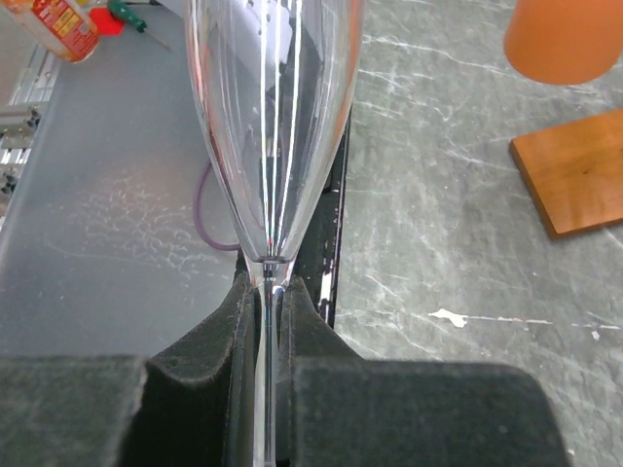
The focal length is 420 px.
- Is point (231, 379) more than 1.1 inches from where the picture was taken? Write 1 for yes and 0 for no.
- 1
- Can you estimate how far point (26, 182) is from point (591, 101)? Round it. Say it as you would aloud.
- thirty-one inches
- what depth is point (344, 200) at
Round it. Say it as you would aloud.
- twenty inches
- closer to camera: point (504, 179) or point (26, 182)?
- point (504, 179)
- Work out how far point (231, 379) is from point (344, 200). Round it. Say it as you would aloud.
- eighteen inches
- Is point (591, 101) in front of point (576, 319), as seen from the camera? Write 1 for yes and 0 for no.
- 0
